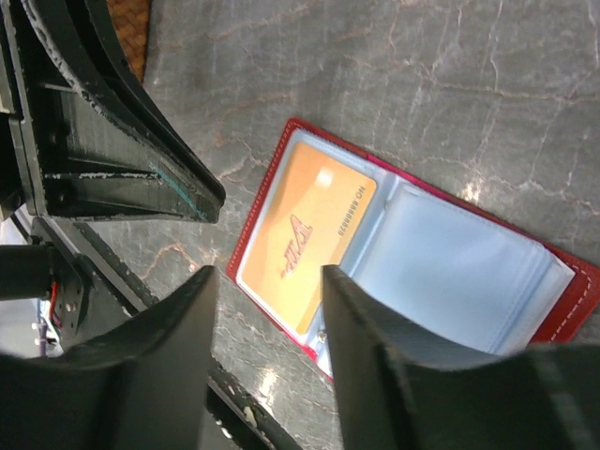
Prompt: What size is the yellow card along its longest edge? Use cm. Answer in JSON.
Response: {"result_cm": 8.4}

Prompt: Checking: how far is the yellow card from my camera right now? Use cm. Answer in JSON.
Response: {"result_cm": 19.7}

